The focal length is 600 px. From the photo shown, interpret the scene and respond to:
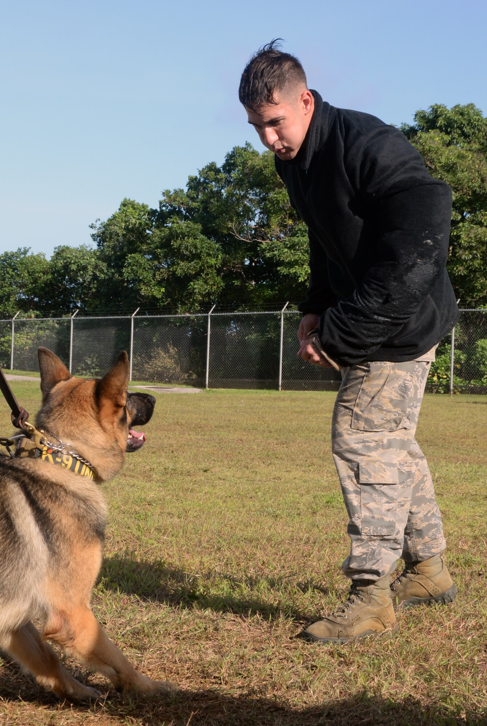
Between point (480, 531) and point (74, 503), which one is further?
point (480, 531)

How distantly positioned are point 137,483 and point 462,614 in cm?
372

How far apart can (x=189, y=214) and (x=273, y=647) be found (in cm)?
2951

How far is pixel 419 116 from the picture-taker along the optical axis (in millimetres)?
25109

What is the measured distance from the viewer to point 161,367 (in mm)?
23344

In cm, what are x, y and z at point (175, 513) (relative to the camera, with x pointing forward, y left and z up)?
(501, 56, -125)

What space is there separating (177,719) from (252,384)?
1930cm

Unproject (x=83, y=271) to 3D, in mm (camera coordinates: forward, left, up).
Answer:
(33250, 8852, 5074)

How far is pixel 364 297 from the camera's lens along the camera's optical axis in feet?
8.64

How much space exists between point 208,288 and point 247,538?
2258cm

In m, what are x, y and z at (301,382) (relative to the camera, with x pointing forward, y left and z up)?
(20.72, -2.01, -0.67)

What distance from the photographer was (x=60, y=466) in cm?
262

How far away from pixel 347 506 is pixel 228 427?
305 inches

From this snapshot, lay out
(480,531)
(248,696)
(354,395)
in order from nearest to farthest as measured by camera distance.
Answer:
(248,696) < (354,395) < (480,531)

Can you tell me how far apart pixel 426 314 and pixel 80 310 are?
32.0 meters

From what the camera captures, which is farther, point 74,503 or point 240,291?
point 240,291

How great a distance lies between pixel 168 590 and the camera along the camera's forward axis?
3.46 metres

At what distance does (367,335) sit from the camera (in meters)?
2.67

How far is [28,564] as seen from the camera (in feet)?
7.52

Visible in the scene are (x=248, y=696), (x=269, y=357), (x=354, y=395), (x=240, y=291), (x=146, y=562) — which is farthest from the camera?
(x=240, y=291)

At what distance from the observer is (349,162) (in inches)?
106

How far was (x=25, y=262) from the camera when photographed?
35500mm

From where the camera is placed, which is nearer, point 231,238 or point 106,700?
point 106,700
